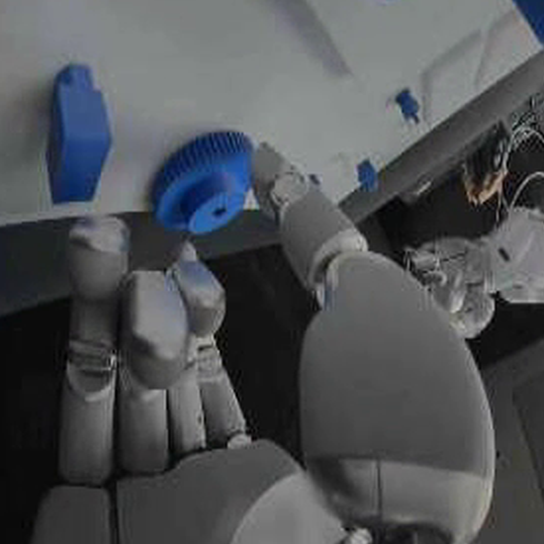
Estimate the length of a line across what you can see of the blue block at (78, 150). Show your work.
Physical size ≈ 3.2 cm
Endpoints: (74, 202), (86, 66)
Size in pixels = √((86 - 74)² + (202 - 66)²) = 137 px
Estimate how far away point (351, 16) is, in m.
0.081
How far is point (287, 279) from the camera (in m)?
0.935
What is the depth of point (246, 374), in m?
0.674
